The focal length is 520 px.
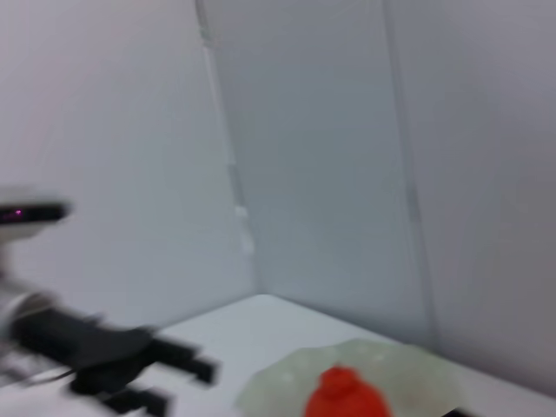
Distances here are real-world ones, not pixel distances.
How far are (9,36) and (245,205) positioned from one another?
0.460 m

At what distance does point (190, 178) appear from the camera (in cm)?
92.8

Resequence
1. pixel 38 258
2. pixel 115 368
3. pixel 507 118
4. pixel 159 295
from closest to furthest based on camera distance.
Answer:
pixel 115 368
pixel 507 118
pixel 38 258
pixel 159 295

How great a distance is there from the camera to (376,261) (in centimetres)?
73.8

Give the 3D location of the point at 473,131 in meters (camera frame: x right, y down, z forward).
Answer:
(0.199, -0.082, 0.557)

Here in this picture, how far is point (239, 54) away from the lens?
870 mm

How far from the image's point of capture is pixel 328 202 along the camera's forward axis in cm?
78.9

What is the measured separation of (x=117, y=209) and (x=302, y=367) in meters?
0.436

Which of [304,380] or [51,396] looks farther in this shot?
[51,396]

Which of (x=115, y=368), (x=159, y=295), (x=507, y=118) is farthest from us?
(x=159, y=295)

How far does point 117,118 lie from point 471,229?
568 mm

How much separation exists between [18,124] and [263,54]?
0.376 m

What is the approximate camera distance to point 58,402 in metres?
0.705

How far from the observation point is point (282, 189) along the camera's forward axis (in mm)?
877

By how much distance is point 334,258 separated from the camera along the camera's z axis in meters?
0.814

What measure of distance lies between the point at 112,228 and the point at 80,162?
0.382 feet

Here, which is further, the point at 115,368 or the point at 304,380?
the point at 304,380

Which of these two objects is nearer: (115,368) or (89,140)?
(115,368)

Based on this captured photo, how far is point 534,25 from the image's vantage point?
47.7 cm

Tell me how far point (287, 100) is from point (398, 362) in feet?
1.372

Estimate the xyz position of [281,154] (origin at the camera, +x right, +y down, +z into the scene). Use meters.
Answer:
(-0.003, -0.090, 0.849)

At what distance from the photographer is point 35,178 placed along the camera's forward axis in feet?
2.594

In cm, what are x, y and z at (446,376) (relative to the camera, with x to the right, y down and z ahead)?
(16.2, 16.7, 53.1)
